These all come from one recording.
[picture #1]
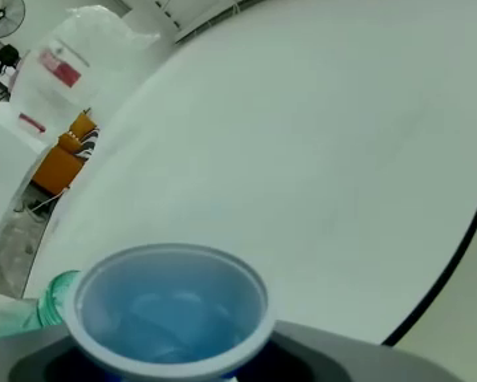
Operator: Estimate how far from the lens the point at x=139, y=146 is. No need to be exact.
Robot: It's 67 cm away.
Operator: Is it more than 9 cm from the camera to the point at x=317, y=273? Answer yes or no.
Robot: Yes.
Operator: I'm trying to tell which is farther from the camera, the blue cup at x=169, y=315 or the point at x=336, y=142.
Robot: the point at x=336, y=142
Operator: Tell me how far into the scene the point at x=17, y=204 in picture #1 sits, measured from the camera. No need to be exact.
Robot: 91 cm from the camera.
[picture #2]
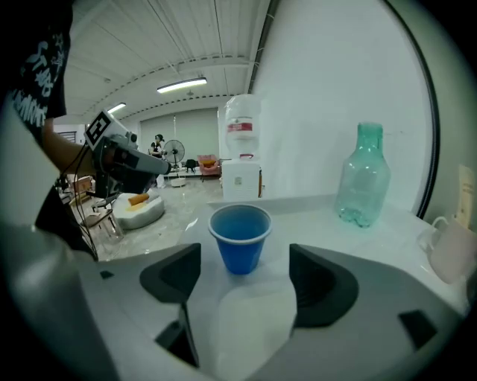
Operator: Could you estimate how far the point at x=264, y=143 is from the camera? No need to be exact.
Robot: Close to 165 cm.
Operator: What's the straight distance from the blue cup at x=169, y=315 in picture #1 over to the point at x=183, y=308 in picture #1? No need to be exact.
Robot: About 1 cm apart.
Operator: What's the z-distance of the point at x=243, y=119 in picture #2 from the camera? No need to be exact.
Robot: Approximately 72 cm.
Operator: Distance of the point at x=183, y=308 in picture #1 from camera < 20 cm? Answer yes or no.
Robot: Yes.
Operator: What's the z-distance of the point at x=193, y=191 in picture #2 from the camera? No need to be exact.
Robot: 269 cm from the camera.
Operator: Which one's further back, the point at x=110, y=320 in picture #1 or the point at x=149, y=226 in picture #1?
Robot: The point at x=149, y=226 in picture #1 is further away.
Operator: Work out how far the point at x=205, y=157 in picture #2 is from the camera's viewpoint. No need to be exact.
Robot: Close to 375 cm.
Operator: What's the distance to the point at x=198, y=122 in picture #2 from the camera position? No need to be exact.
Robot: I'd say 355 cm.
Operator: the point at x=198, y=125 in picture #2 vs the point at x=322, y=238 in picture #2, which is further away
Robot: The point at x=198, y=125 in picture #2 sits farther back.
